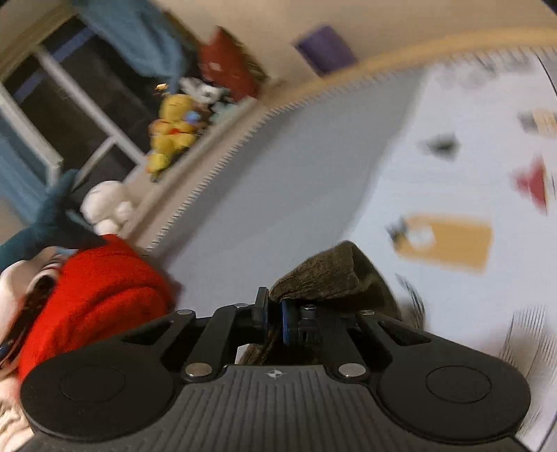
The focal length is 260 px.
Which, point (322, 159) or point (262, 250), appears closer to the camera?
point (262, 250)

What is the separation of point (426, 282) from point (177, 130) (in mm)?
1239

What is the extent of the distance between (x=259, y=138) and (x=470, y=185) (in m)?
0.85

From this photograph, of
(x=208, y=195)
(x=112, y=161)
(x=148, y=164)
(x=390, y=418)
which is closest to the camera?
(x=390, y=418)

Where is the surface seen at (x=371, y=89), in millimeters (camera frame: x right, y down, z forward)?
(264, -400, 611)

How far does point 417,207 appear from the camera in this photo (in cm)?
29.1

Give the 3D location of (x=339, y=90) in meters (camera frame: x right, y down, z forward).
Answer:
(0.214, -0.483, 0.770)

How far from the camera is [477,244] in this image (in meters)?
0.21

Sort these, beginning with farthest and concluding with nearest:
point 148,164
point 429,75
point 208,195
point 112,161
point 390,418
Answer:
point 112,161 > point 148,164 > point 208,195 > point 429,75 > point 390,418

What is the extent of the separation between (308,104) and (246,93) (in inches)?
15.67

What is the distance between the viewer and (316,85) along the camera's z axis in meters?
0.88

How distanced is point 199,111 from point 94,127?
992 mm

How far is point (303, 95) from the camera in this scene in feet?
3.15

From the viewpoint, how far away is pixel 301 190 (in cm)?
50.7

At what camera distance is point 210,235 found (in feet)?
2.18

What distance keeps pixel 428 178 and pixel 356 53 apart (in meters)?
1.04

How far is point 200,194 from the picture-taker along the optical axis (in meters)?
1.02

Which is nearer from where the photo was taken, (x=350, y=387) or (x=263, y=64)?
(x=350, y=387)

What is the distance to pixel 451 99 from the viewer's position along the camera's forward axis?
1.183 ft

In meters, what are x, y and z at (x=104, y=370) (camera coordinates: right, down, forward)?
(-0.043, 0.034, 0.048)

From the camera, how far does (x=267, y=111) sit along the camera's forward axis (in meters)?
1.16

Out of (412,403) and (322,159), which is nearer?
(412,403)

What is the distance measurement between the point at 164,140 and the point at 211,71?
43.4cm
